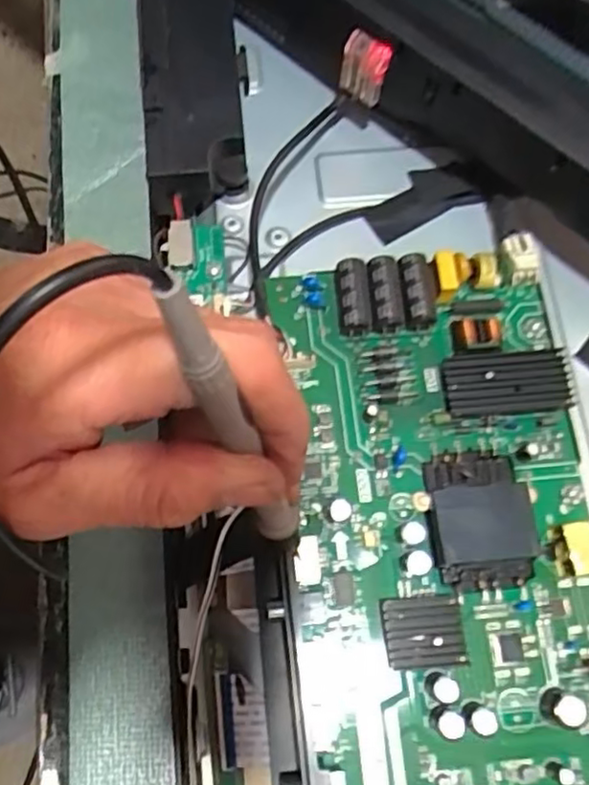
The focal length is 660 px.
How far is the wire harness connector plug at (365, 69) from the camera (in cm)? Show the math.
Edge pixels: (372, 36), (353, 101)
Actual span ≈ 3.1 cm
Span in the image = √((372 - 353)² + (101 - 36)²) = 68 px
Depth = focal length · actual span / span in the image = 660 · 3.1 / 68 = 30.1 cm
